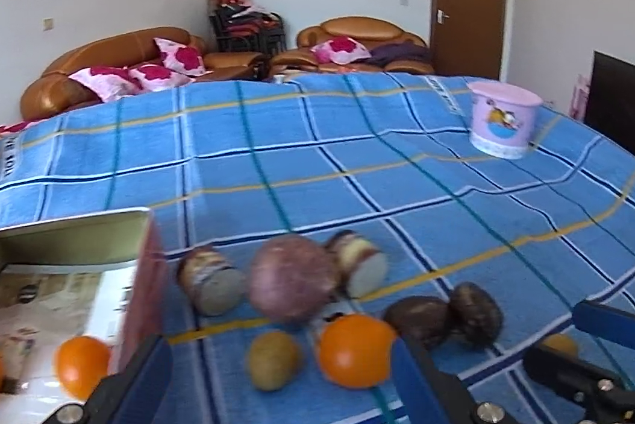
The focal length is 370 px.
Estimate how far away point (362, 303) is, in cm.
21.7
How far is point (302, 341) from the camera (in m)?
0.195
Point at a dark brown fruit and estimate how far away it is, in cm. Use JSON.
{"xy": [475, 316], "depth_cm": 16.7}
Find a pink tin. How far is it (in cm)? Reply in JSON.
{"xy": [505, 110], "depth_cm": 36.5}
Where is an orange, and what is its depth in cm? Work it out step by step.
Pixel: (355, 344)
Opposite edges: (349, 387), (362, 314)
Size in pixels = √((362 − 349)² + (387 − 314)²) = 74 px
Real size ≈ 3.5 cm
Depth = focal length × real size / size in pixels = 370 × 3.5 / 74 = 17.5 cm
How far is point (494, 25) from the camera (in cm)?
308.8
